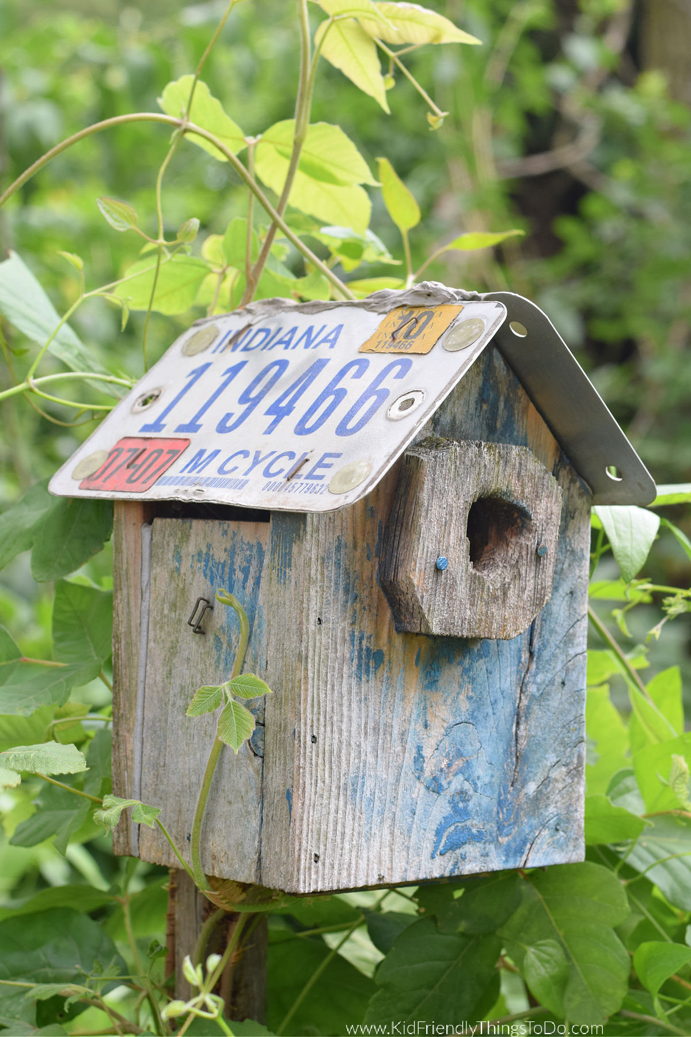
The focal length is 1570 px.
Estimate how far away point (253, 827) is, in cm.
58.1
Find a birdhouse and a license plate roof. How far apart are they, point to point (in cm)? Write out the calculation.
Birdhouse: pixel (361, 585), depth ~ 58.0 cm
License plate roof: pixel (280, 407), depth ~ 61.0 cm
Gap across the image ~ 7.5 cm
Depth gap = 61.0 - 58.0 = 3.0 cm
Total distance = sqrt(gap across the image**2 + depth gap**2) = sqrt(7.5**2 + 3.0**2) = 8.1 cm
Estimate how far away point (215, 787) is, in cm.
59.7
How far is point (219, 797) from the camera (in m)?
0.595
